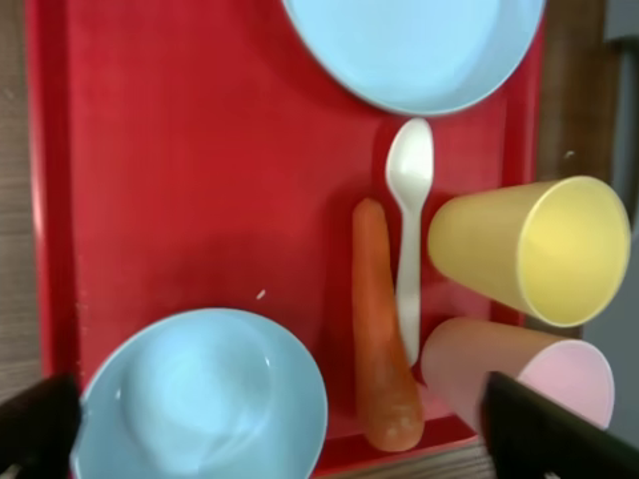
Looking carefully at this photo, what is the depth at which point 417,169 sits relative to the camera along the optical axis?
0.896 feet

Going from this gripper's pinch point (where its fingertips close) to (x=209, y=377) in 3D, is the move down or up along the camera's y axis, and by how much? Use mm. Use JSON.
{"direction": "down", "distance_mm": 44}

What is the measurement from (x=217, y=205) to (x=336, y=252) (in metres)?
0.08

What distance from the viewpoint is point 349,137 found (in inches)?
10.39

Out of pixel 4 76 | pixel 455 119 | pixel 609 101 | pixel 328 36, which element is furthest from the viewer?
pixel 609 101

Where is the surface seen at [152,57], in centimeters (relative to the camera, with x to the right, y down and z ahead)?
(-8.7, -9.4, 21.6)

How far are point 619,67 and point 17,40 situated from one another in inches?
16.07

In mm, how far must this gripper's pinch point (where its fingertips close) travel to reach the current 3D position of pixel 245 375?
159

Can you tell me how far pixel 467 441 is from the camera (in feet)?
0.99

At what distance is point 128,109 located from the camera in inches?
8.42

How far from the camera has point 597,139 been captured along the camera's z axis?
1.144ft

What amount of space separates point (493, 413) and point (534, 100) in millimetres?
267

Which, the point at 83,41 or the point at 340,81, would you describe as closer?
the point at 83,41

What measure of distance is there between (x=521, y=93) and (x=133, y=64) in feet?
0.81

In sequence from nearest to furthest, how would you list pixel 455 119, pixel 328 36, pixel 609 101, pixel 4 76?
pixel 4 76 → pixel 328 36 → pixel 455 119 → pixel 609 101

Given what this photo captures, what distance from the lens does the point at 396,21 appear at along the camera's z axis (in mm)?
267

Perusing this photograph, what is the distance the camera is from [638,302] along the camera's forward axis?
32.3cm

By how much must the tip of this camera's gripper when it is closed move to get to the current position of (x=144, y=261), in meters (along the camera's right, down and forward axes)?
(-0.085, -0.022, 0.129)

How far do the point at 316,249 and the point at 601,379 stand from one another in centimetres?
17.0

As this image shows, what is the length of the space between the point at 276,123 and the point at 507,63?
15.5 cm

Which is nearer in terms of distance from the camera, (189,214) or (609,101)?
(189,214)

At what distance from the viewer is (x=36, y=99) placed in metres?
0.18

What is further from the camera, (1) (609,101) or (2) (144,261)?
(1) (609,101)

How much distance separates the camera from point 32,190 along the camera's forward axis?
7.95 inches

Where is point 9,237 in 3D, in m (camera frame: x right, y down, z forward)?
(-0.153, -0.001, 0.200)

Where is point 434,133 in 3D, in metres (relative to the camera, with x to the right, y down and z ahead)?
(0.074, -0.069, 0.287)

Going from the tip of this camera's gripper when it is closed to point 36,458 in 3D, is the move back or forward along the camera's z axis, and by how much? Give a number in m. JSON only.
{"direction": "back", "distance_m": 0.019}
